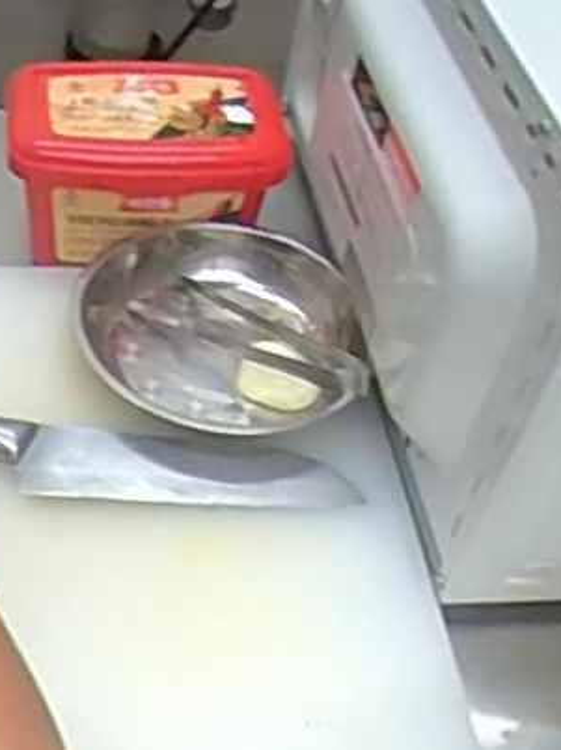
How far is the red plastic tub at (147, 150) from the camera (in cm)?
67.2
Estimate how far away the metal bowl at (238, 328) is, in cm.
60.8
